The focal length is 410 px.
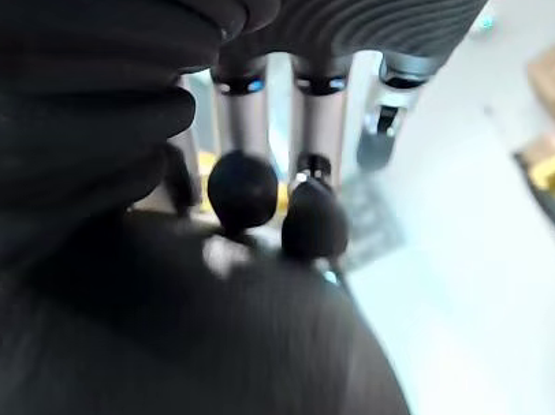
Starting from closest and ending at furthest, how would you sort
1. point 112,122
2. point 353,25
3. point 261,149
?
point 112,122
point 353,25
point 261,149

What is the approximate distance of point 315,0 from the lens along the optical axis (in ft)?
0.290

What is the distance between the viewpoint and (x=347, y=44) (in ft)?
0.344

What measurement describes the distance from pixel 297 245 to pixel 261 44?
56 mm

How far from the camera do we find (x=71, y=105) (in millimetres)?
56

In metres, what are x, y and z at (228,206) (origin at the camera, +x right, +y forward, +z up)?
(-0.015, 0.126, 0.000)

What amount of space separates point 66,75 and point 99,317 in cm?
3.4

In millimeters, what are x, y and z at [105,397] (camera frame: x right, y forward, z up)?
(-24, 58, -27)

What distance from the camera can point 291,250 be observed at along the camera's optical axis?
122mm

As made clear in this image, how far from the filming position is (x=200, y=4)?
2.48 inches

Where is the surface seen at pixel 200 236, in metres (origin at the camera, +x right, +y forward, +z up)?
(-0.017, 0.093, -0.007)

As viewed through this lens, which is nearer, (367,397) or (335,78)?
(367,397)

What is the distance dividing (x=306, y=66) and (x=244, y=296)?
0.072 m

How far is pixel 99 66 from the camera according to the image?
0.056 m

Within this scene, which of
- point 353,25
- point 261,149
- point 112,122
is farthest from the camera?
point 261,149

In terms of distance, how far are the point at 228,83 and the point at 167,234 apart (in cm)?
5.8

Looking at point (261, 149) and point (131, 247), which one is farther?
point (261, 149)

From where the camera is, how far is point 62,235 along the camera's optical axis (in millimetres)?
69

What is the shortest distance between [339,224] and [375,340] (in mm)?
54

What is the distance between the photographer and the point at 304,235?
12.2 centimetres

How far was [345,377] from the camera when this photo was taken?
70mm
